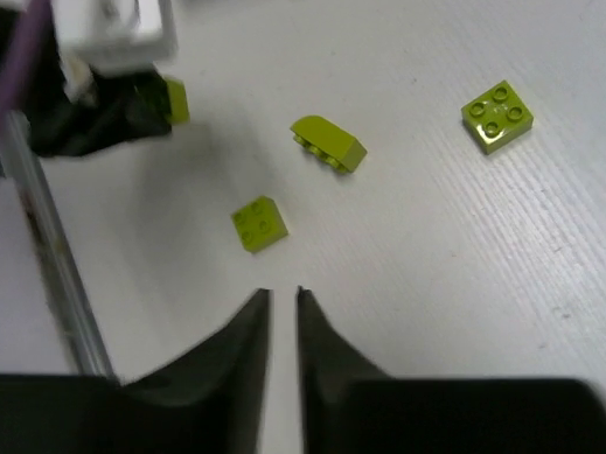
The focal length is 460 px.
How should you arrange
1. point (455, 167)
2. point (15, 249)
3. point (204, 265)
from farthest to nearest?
1. point (15, 249)
2. point (204, 265)
3. point (455, 167)

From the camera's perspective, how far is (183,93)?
0.35 m

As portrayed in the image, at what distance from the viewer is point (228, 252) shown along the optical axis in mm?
371

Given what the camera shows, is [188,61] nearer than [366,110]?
No

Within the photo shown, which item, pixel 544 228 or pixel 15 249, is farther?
pixel 15 249

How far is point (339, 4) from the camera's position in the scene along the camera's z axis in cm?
36.9

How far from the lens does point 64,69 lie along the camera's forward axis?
23.8 cm

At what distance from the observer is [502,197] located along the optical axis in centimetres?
29.9

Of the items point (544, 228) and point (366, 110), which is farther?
point (366, 110)

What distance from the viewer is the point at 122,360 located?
395 mm

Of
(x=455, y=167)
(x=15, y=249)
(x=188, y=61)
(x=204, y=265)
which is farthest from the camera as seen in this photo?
(x=15, y=249)

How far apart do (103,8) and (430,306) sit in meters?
0.25

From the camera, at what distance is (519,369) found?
0.28 metres

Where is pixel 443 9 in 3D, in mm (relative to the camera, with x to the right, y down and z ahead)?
(101, -156, 335)

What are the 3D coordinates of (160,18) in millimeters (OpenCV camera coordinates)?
(-57, -84, 187)

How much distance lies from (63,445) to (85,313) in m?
0.44

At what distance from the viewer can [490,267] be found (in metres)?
0.29

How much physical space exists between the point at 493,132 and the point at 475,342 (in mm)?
133

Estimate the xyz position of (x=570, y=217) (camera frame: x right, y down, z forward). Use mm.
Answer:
(166, -6, 282)

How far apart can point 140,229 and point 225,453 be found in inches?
14.61

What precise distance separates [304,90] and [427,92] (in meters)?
0.10

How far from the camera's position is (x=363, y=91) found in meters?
0.35
